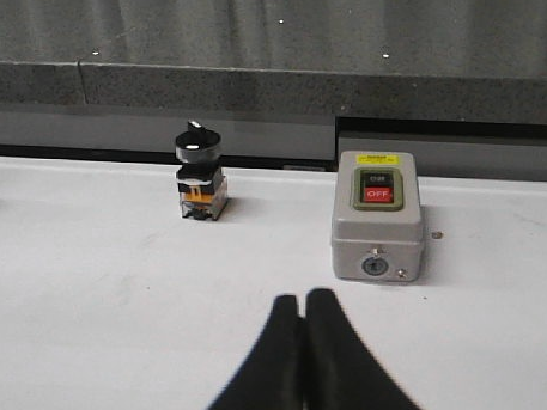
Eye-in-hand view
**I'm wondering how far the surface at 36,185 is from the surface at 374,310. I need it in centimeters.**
32.7 cm.

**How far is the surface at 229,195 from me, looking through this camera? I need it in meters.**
0.509 m.

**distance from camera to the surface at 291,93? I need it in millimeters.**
495 mm.

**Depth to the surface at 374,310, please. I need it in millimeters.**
378 mm.

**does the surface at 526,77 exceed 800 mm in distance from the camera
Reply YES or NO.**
NO.

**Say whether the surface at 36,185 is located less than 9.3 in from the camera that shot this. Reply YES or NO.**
NO.

